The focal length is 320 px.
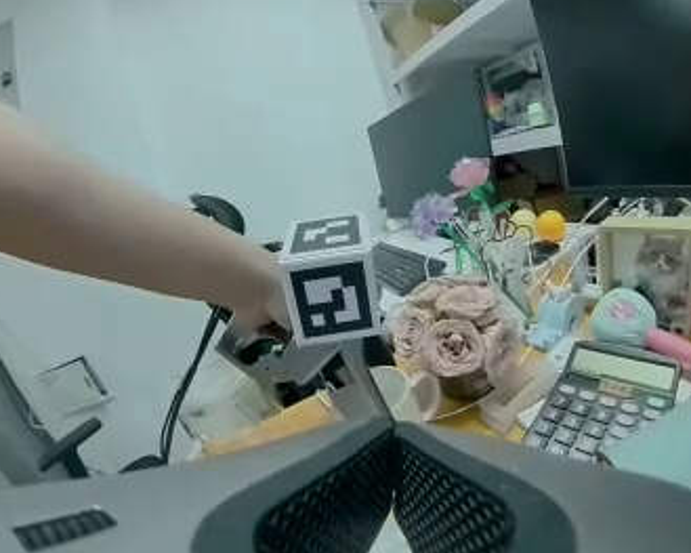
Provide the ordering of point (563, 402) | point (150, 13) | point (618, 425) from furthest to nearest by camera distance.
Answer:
point (150, 13) → point (563, 402) → point (618, 425)

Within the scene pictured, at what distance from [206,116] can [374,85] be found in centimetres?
77.4

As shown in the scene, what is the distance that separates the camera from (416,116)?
31.59 inches

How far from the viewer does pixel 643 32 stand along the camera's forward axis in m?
0.203

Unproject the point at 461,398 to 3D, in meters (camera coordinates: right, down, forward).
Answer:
(0.140, 0.154, 0.363)

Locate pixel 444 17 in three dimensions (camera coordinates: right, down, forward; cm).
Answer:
(38.6, -110.7, 106.8)

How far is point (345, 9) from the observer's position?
1251 mm

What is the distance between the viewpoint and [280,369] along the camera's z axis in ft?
0.867

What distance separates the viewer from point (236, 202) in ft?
4.253

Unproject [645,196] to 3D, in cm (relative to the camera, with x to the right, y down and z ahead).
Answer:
(37.7, -10.1, 28.7)

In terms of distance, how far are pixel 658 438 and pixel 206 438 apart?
0.376m

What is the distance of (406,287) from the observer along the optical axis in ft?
2.411

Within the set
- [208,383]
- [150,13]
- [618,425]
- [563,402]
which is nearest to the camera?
[618,425]

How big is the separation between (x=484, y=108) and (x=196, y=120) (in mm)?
1134

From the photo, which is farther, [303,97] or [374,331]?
[303,97]

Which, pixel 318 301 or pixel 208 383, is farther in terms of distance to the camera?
pixel 208 383

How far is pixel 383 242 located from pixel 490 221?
772mm

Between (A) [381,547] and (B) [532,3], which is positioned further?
(B) [532,3]

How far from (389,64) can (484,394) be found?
1465mm

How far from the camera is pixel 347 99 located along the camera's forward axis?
1.345 m

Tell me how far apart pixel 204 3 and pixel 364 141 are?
0.973 m

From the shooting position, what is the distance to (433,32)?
42.68 inches

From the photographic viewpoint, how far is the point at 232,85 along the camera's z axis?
47.40 inches
